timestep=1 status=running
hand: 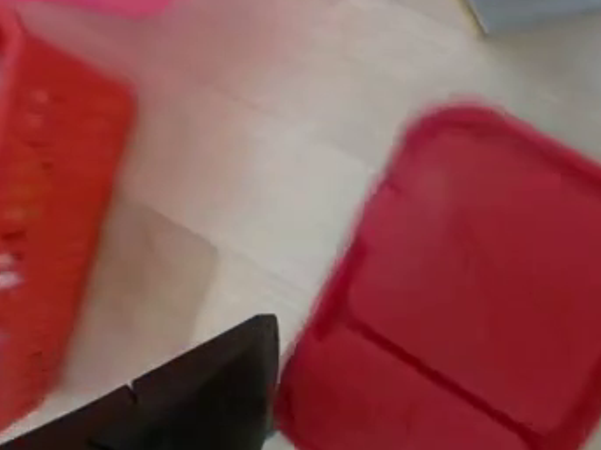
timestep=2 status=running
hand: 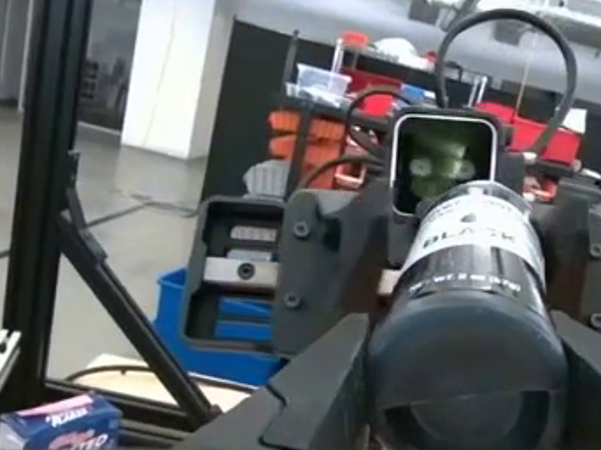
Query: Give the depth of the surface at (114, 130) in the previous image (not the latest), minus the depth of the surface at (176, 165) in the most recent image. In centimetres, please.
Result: -538.6 cm.
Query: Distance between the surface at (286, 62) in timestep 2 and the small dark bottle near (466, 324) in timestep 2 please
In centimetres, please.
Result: 411.8 cm.
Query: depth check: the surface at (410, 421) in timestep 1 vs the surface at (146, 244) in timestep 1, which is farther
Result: The surface at (146, 244) in timestep 1.
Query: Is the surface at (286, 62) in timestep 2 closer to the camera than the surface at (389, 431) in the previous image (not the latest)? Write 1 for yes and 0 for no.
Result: 0
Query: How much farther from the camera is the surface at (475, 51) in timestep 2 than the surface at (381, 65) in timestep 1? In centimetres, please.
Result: 454.9 cm.
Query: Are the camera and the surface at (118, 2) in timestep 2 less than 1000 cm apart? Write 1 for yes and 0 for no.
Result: 1
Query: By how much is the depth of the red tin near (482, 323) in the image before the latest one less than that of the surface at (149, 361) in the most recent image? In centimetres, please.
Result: 51.7 cm.
